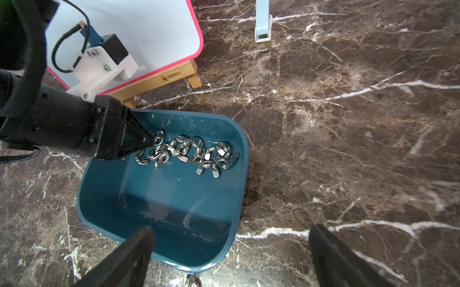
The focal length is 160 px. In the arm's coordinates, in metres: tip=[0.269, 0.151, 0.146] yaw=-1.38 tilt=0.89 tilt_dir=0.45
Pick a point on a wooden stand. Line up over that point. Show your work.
Wooden stand: at (159, 80)
Spot straight below the gripper: (258, 224)
Gap right in the image ≈ -0.148 m
Gap up in the image ≈ 0.210 m
Image right, in the arm's axes = (cos(yaw), sin(yaw)) = (cos(-1.38), sin(-1.38)) = (0.190, -0.982)
Image up, in the arm's axes = (-sin(yaw), cos(yaw)) = (0.982, 0.190)
Move = gap right · image right + gap up · image up = -0.148 · (0.190, -0.982) + 0.210 · (0.982, 0.190) = (0.178, 0.185) m
Target = tip + move = (0.269, 0.151) + (0.178, 0.185) = (0.447, 0.336) m
Distance to move = √(0.178² + 0.185²) = 0.257 m
Lined up already (within 0.02 m)? 0.257 ≥ 0.02, so no
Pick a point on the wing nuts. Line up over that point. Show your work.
Wing nuts: at (207, 156)
Spot straight below the gripper: (258, 224)
Gap right in the image ≈ -0.073 m
Gap up in the image ≈ 0.091 m
Image right, in the arm's axes = (cos(yaw), sin(yaw)) = (cos(-1.38), sin(-1.38)) = (0.190, -0.982)
Image up, in the arm's axes = (-sin(yaw), cos(yaw)) = (0.982, 0.190)
Move = gap right · image right + gap up · image up = -0.073 · (0.190, -0.982) + 0.091 · (0.982, 0.190) = (0.075, 0.089) m
Target = tip + move = (0.269, 0.151) + (0.075, 0.089) = (0.344, 0.240) m
Distance to move = √(0.075² + 0.089²) = 0.116 m
Lined up already (within 0.02 m)? 0.116 ≥ 0.02, so no
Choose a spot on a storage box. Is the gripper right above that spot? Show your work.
Storage box: at (162, 210)
Spot straight below the gripper: (258, 224)
Gap right in the image ≈ -0.150 m
Gap up in the image ≈ 0.015 m
Image right, in the arm's axes = (cos(yaw), sin(yaw)) = (cos(-1.38), sin(-1.38)) = (0.190, -0.982)
Image up, in the arm's axes = (-sin(yaw), cos(yaw)) = (0.982, 0.190)
Move = gap right · image right + gap up · image up = -0.150 · (0.190, -0.982) + 0.015 · (0.982, 0.190) = (-0.014, 0.150) m
Target = tip + move = (0.269, 0.151) + (-0.014, 0.150) = (0.255, 0.301) m
Distance to move = √((-0.014)² + 0.150²) = 0.151 m
Lined up (within 0.02 m)? 0.151 ≥ 0.02, so no
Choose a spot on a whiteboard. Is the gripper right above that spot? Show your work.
Whiteboard: at (136, 32)
Spot straight below the gripper: (258, 224)
Gap right in the image ≈ -0.156 m
Gap up in the image ≈ 0.251 m
Image right, in the arm's axes = (cos(yaw), sin(yaw)) = (cos(-1.38), sin(-1.38)) = (0.190, -0.982)
Image up, in the arm's axes = (-sin(yaw), cos(yaw)) = (0.982, 0.190)
Move = gap right · image right + gap up · image up = -0.156 · (0.190, -0.982) + 0.251 · (0.982, 0.190) = (0.217, 0.201) m
Target = tip + move = (0.269, 0.151) + (0.217, 0.201) = (0.486, 0.352) m
Distance to move = √(0.217² + 0.201²) = 0.296 m
Lined up (within 0.02 m)? 0.296 ≥ 0.02, so no
